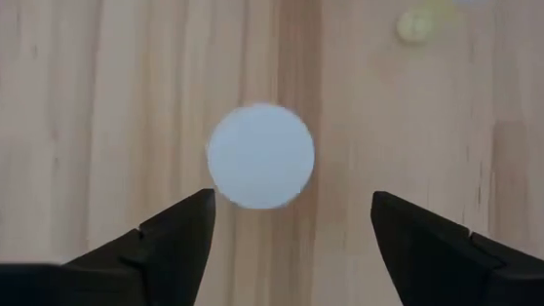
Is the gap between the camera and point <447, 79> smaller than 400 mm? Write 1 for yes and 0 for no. 1
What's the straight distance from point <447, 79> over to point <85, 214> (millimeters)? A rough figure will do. 241
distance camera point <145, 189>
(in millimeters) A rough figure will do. 193
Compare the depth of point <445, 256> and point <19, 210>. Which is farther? point <19, 210>
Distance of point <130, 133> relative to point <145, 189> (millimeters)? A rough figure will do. 36
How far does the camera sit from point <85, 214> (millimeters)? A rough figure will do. 192
